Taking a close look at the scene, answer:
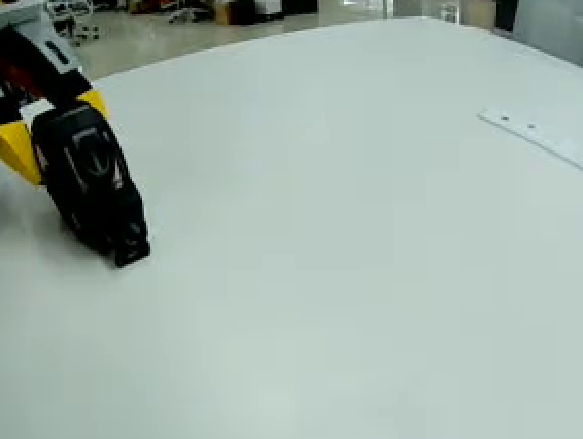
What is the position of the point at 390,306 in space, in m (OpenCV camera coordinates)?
(0.054, 0.045, 0.228)

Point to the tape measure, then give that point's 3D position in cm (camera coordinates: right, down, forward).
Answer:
[91,188], at (-11.4, -1.9, 23.2)

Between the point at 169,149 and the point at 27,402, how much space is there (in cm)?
25.8

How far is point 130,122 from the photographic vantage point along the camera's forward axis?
43.1 cm

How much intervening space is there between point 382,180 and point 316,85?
0.223m

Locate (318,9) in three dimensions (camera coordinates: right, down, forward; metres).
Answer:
(0.411, -2.277, 4.413)

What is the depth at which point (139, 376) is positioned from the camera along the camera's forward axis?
0.606 ft

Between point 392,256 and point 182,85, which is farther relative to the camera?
point 182,85

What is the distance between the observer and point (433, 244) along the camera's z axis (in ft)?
0.891

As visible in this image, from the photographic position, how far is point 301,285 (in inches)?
9.40

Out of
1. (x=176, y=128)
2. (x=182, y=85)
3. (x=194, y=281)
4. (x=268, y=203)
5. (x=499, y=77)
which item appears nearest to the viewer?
(x=194, y=281)

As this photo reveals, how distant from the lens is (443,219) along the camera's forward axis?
29.3 cm

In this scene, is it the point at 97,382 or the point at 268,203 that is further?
the point at 268,203

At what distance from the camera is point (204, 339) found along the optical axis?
206 millimetres

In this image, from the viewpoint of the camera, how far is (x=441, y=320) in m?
0.220

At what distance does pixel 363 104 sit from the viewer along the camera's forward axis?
46.1 centimetres

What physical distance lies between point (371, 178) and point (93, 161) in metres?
0.203

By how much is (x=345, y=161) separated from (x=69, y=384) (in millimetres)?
263
